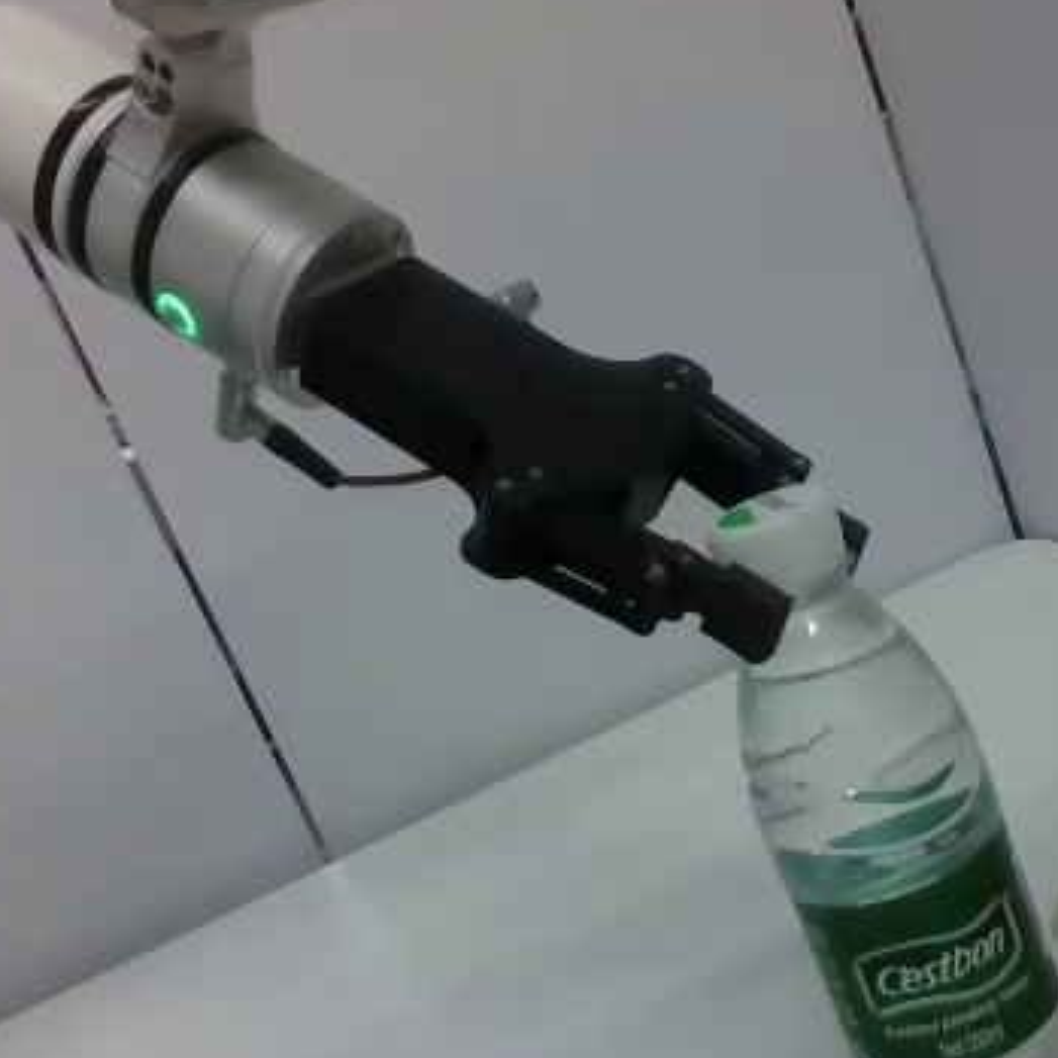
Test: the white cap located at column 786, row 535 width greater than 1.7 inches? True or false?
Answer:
false
